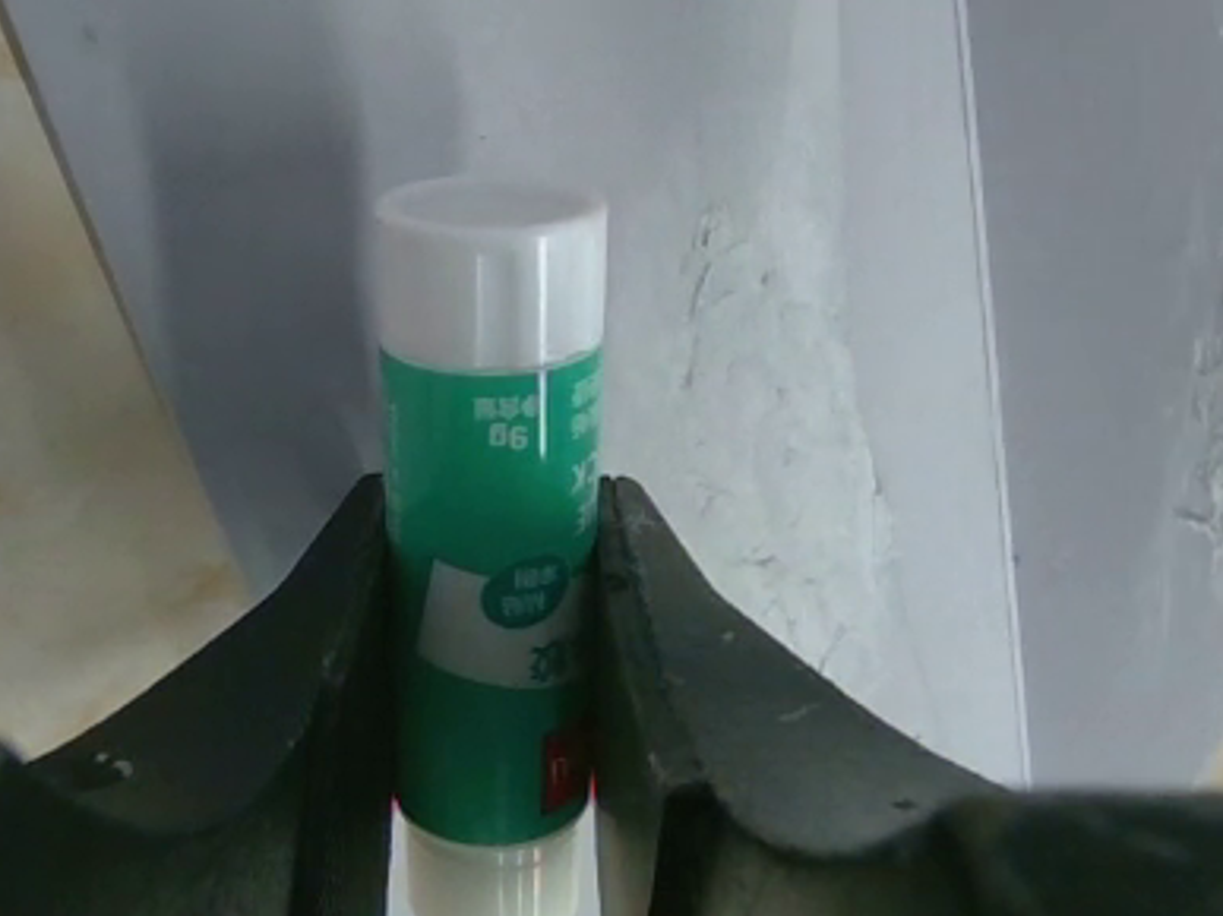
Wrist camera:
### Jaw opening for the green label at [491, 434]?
1.6 centimeters

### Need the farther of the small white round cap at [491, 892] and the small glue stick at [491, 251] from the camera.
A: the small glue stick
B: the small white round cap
B: the small white round cap

